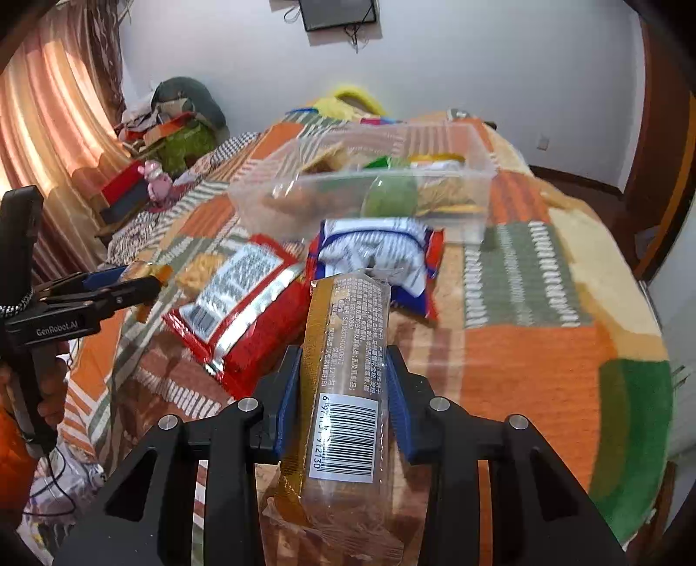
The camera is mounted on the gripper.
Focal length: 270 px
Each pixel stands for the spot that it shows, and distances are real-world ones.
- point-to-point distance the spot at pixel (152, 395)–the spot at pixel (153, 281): 0.101 meters
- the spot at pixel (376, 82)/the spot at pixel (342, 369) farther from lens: The spot at pixel (376, 82)
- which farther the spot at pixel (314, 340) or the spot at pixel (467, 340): The spot at pixel (467, 340)
